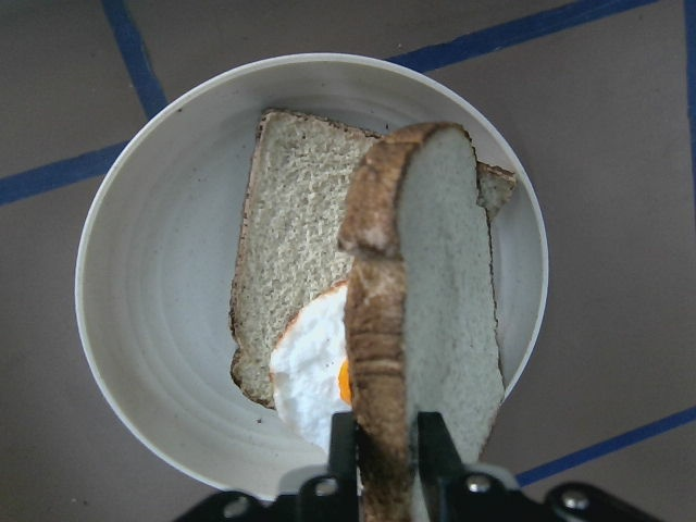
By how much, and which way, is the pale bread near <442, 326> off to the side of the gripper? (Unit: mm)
17 mm to the right

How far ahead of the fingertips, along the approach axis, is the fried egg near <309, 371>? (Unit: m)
about 0.063 m

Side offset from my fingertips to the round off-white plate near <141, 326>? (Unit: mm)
102 mm to the left

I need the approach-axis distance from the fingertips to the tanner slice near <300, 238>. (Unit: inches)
about 2.3 in

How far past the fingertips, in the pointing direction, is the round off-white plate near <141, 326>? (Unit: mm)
about 61 mm

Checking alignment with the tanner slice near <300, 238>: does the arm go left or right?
left

